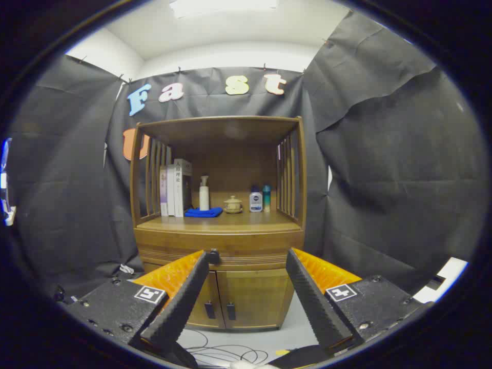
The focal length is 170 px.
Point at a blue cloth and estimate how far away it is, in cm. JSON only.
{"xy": [193, 213], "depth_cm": 68.0}
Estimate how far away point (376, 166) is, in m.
0.587
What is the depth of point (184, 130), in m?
0.552
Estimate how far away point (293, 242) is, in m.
0.474
